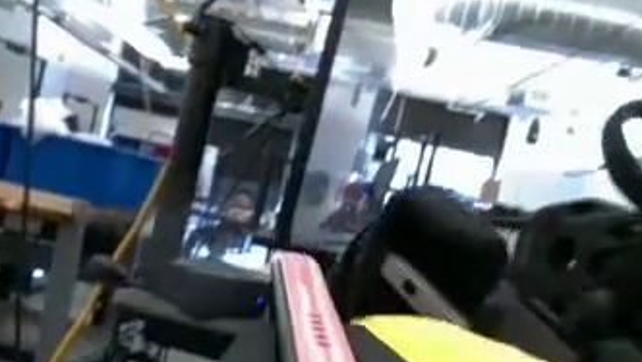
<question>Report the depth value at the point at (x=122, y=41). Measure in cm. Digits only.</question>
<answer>471</answer>
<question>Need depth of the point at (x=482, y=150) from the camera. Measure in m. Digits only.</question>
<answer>4.58</answer>
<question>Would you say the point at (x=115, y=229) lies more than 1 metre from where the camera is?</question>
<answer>Yep</answer>
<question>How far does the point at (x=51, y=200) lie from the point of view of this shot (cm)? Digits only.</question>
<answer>222</answer>
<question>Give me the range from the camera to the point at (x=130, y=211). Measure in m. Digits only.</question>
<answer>2.44</answer>
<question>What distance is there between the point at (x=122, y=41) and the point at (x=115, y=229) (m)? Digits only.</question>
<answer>2.63</answer>
